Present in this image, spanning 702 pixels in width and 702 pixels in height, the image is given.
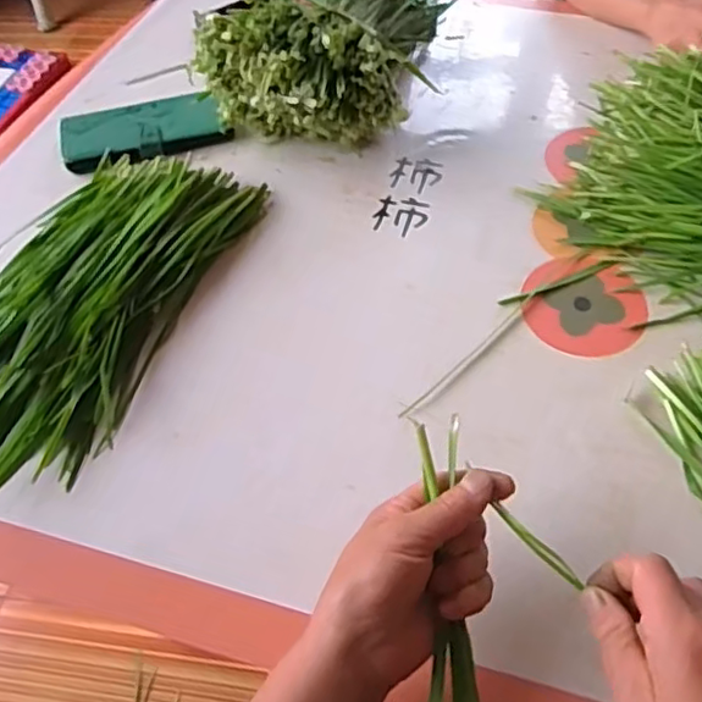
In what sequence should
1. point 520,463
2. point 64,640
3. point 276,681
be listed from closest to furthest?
1. point 276,681
2. point 520,463
3. point 64,640

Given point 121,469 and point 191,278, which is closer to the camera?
point 121,469

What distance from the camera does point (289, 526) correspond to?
46.2 centimetres

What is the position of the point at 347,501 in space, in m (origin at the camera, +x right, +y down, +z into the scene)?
(-0.002, 0.097, 0.472)

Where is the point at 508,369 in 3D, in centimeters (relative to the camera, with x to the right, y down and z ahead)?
(11.5, 1.2, 51.6)

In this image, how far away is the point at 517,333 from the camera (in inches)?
21.00

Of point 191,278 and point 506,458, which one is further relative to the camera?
point 191,278

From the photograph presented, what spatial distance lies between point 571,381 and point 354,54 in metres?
0.341

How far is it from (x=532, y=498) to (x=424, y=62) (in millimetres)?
513

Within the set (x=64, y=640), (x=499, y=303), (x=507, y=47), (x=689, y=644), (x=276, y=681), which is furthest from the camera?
(x=64, y=640)

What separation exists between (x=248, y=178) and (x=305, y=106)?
0.085 meters

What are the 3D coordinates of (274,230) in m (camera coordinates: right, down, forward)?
(-0.066, -0.106, 0.612)

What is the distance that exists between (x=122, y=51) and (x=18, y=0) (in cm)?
176.6

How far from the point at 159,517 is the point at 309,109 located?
358mm

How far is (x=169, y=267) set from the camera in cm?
56.5

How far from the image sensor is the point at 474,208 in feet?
2.030

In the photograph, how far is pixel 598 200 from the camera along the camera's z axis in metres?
0.593

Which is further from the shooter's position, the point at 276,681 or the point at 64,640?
the point at 64,640

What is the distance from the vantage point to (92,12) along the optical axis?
2361 millimetres

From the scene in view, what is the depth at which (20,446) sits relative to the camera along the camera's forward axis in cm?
49.1

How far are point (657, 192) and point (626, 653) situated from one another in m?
0.373

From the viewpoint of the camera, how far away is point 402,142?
680 millimetres

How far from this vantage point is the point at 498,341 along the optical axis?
531 millimetres
